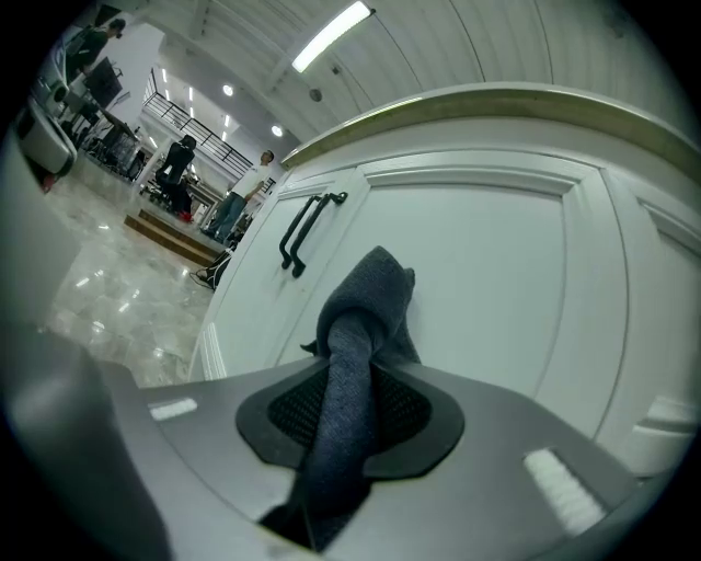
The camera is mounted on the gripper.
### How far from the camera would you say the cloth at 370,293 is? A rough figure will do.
10 cm.

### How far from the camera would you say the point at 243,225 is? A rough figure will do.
483 cm.

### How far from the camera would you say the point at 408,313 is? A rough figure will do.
10 cm.

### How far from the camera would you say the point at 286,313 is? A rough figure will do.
17 cm.

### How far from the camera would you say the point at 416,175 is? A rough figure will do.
14 cm.

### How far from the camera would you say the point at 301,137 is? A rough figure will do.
234 cm.

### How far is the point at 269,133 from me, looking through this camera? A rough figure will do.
406 cm.

